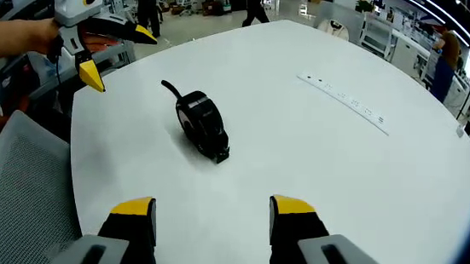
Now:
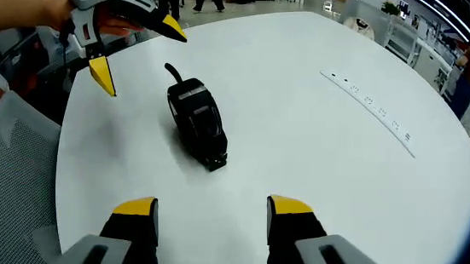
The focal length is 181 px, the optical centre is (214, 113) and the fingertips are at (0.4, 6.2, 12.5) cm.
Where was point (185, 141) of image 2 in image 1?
[195, 141]
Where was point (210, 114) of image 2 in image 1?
[215, 116]
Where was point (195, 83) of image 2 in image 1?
[200, 95]
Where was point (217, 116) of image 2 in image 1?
[220, 118]
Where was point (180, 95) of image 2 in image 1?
[189, 104]
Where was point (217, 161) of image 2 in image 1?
[222, 154]
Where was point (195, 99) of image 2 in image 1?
[202, 106]
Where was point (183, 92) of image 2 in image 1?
[191, 102]
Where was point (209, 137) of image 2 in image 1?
[216, 135]
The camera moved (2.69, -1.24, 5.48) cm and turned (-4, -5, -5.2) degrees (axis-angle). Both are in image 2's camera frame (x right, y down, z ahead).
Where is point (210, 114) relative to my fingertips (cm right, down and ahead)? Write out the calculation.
Match in image 1: (215, 116)
Lens distortion: small
Corrected for the turn = (215, 116) rotated by (4, 5, 5.2) degrees = (231, 104)
Shift in x = 231 - 210 = 21 px
Pixels from centre = 231 - 214 = 17 px
Depth = (focal length * move right - pixels from centre * move ahead) / shift = (181 * 2.69 - 17 * 5.48) / 21 = (486.89 - 93.16) / 21 = 393.73 / 21 = 18.7 cm
Right of the camera = (x - centre x) * depth / focal length = (210 - 214) * 18.7 / 181 = -0.4 cm
Down from the camera = (y - centre y) * depth / focal length = (114 - 113) * 18.7 / 181 = 0.1 cm
Offset = (right, down, depth) - fingertips = (-0.4, 0.1, 18.7) - (0.4, 6.2, 12.5) = (-0.8, -6.1, 6.2) cm
Between the fingers? no
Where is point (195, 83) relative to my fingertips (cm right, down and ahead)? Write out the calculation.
Match in image 1: (200, 95)
Lens distortion: small
Corrected for the turn = (200, 95) rotated by (4, 5, 5.2) degrees = (218, 82)
Shift in x = 218 - 195 = 23 px
Pixels from centre = 218 - 214 = 4 px
Depth = (focal length * move right - pixels from centre * move ahead) / shift = (181 * 2.69 - 4 * 5.48) / 23 = (486.89 - 21.92) / 23 = 464.97 / 23 = 20.2 cm
Right of the camera = (x - centre x) * depth / focal length = (195 - 214) * 20.2 / 181 = -2.1 cm
Down from the camera = (y - centre y) * depth / focal length = (83 - 113) * 20.2 / 181 = -3.3 cm
Offset = (right, down, depth) - fingertips = (-2.1, -3.3, 20.2) - (0.4, 6.2, 12.5) = (-2.5, -9.5, 7.7) cm
Between the fingers? no
